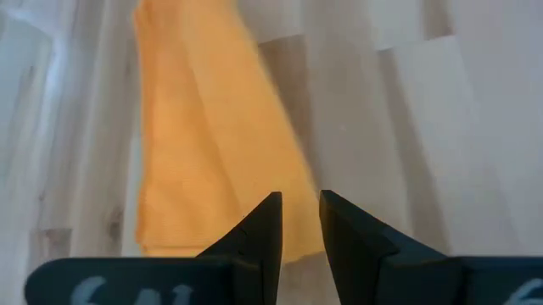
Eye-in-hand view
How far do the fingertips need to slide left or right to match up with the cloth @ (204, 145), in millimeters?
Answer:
55mm left
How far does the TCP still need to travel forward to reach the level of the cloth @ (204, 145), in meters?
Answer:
0.070m
